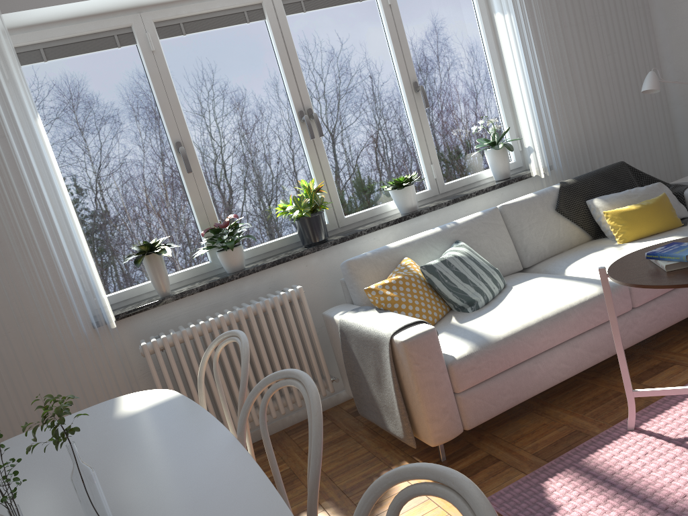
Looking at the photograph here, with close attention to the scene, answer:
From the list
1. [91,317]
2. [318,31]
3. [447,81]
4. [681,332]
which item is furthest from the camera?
[447,81]

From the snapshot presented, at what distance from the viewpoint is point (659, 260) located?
2.11 meters

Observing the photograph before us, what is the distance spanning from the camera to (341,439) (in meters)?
3.06

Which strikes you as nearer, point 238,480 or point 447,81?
point 238,480

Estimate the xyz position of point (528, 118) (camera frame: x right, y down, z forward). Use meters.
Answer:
(1.20, -0.97, 3.86)

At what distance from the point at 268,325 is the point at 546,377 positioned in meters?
1.44

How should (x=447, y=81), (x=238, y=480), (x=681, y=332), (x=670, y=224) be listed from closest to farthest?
(x=238, y=480) < (x=681, y=332) < (x=670, y=224) < (x=447, y=81)

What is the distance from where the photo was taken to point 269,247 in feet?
11.7

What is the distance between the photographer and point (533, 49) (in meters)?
3.85

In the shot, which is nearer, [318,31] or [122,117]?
[122,117]

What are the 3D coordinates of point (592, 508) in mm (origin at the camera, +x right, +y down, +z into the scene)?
(832, 804, 1991)

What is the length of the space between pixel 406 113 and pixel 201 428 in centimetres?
284

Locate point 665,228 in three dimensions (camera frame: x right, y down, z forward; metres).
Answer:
(1.80, -0.22, 3.34)

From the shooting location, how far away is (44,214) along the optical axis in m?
2.82

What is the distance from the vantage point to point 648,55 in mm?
4254

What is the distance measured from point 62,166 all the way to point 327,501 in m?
2.17

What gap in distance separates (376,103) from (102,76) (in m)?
1.63

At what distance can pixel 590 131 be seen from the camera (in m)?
4.08

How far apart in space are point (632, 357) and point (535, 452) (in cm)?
95

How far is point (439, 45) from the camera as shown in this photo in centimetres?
397

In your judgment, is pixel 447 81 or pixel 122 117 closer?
pixel 122 117

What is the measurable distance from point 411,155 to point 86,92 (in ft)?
6.49

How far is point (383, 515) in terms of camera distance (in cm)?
231
